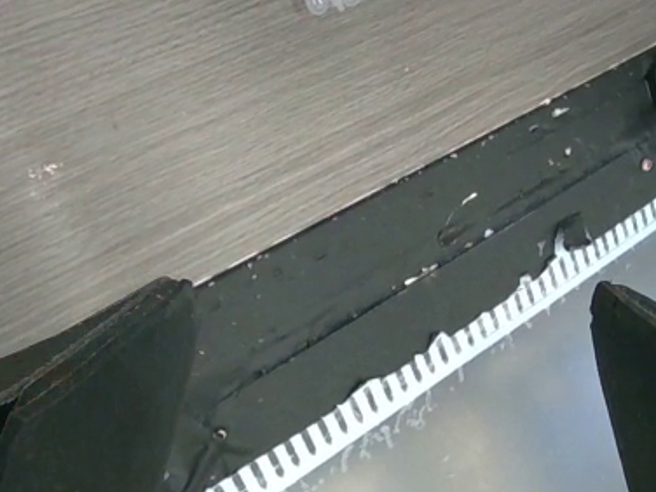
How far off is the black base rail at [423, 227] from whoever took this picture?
41.7 cm
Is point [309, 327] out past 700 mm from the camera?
No
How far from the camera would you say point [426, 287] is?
42.1 cm
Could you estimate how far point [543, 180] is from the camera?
45.1 cm
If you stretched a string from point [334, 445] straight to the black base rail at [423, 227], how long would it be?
13.9 cm
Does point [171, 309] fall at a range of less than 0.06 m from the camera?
No
